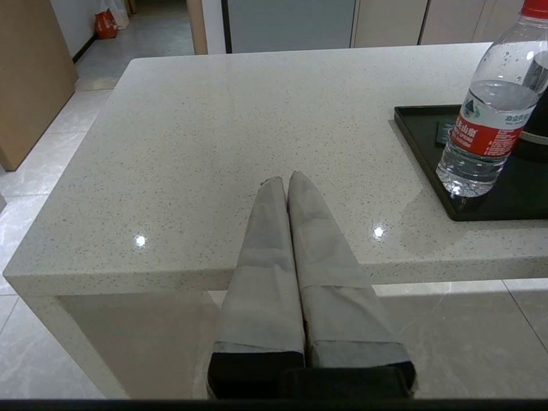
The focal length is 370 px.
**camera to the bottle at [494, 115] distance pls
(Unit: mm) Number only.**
383

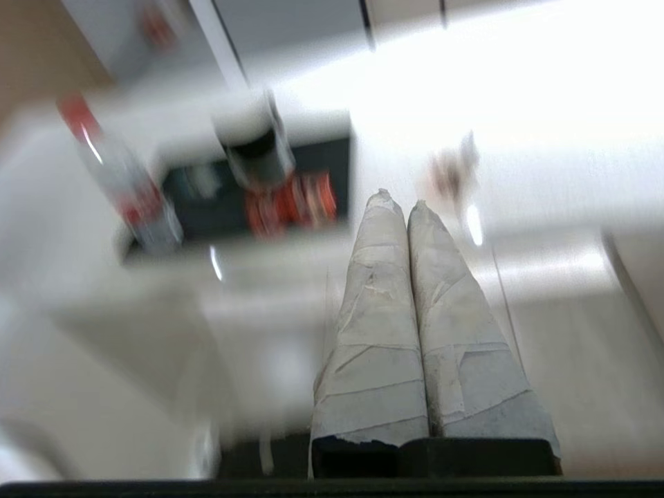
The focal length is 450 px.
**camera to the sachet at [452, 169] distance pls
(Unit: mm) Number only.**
650

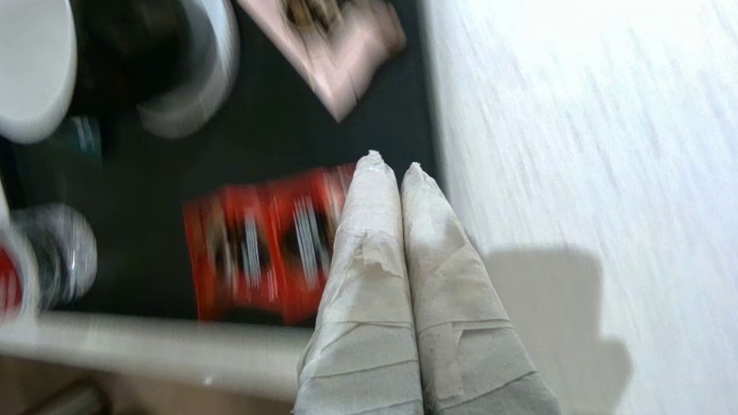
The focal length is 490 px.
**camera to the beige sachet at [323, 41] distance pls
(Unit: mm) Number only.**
247

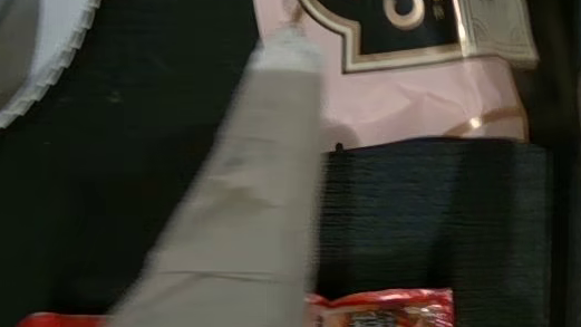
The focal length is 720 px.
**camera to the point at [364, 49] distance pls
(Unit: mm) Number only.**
163

